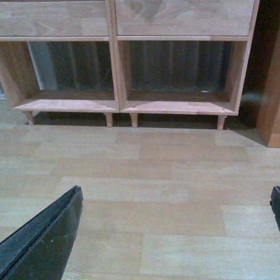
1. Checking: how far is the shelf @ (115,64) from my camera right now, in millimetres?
Approximately 1070 millimetres
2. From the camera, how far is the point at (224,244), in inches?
Approximately 25.0 inches
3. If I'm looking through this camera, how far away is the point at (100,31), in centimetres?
Approximately 98.4 centimetres
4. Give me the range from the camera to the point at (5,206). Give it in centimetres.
Approximately 79.5 centimetres
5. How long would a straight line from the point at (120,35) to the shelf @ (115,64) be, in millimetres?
Approximately 126 millimetres
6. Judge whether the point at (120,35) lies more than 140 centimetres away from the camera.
No
